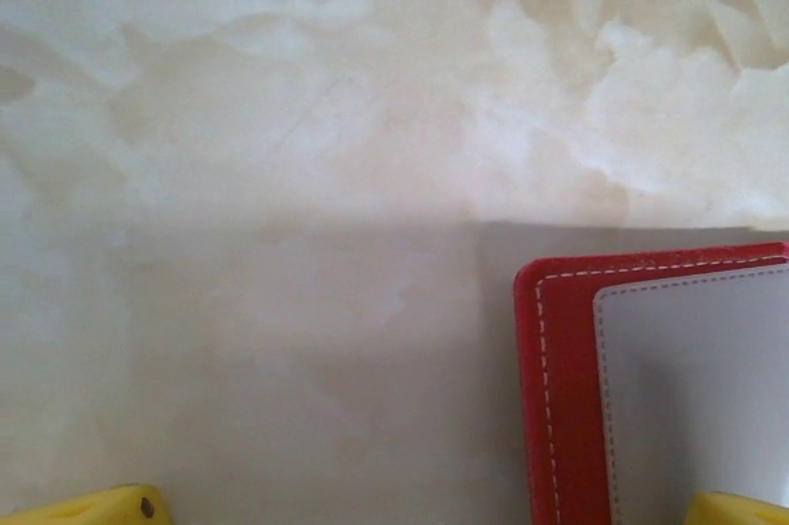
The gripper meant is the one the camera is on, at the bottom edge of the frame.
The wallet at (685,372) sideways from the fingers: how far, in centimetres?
right: 5.0 centimetres

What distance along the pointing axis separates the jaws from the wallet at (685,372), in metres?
0.017 metres

